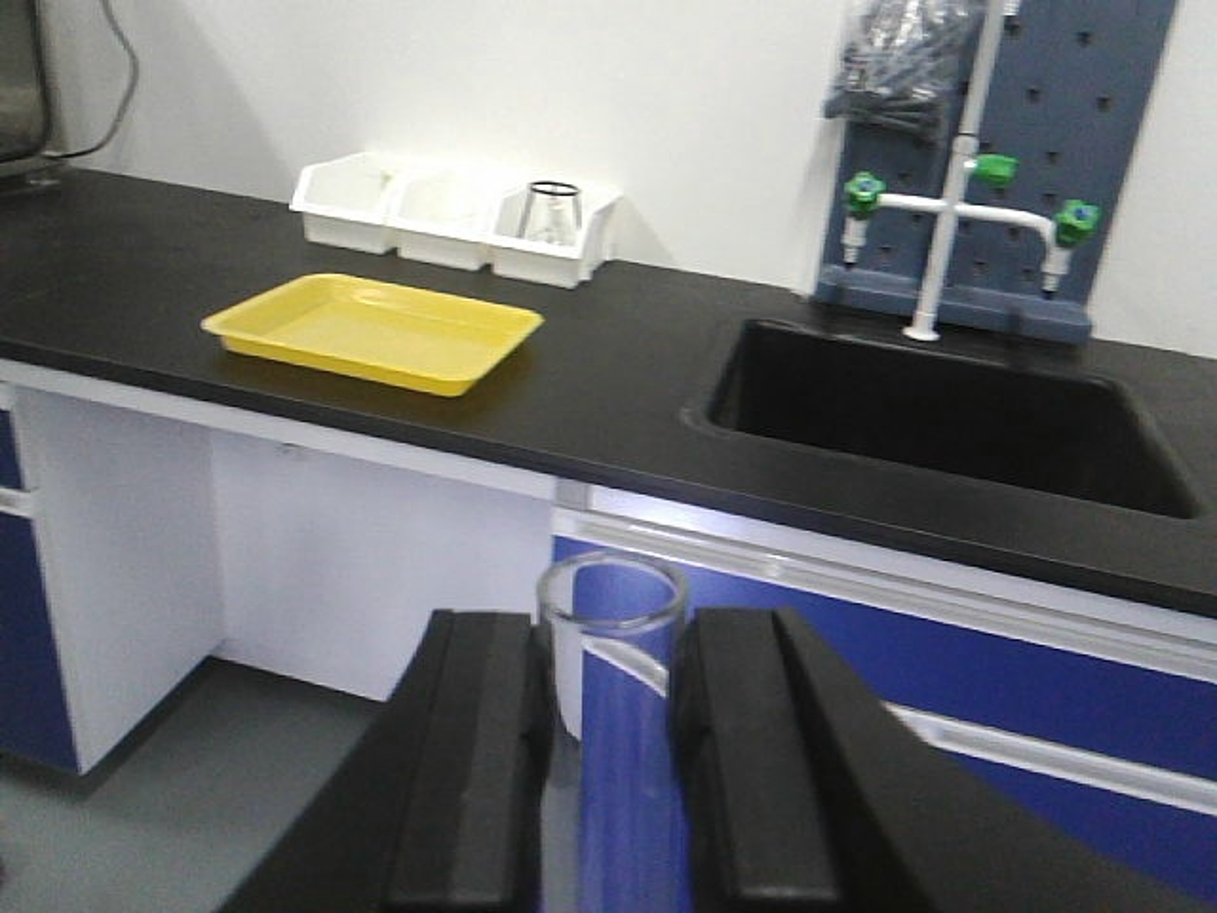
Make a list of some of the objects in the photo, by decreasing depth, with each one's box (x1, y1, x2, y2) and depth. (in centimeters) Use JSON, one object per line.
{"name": "white plastic bin", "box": [388, 167, 521, 270], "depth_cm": 161.2}
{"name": "white plastic bin", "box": [291, 152, 409, 253], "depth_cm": 158.5}
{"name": "white plastic bin", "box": [489, 181, 620, 287], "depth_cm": 142.7}
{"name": "blue drying rack", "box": [814, 0, 1175, 344], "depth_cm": 132.0}
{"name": "black sink", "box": [705, 320, 1198, 517], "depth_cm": 131.9}
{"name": "clear plastic bag", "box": [823, 0, 985, 139], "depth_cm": 131.7}
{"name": "yellow tray", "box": [202, 274, 542, 396], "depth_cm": 119.8}
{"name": "white lab faucet", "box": [842, 0, 1099, 340], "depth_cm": 113.5}

